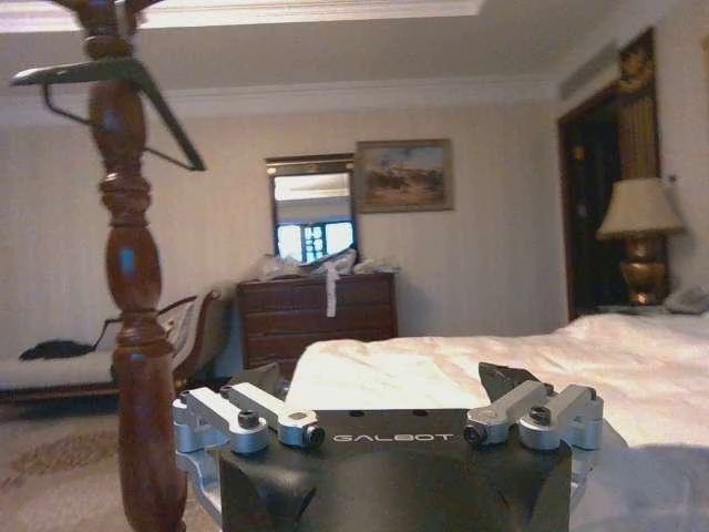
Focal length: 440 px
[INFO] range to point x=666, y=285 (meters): 2.61
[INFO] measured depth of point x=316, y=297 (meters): 3.27
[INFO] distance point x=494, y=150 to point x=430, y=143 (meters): 0.57
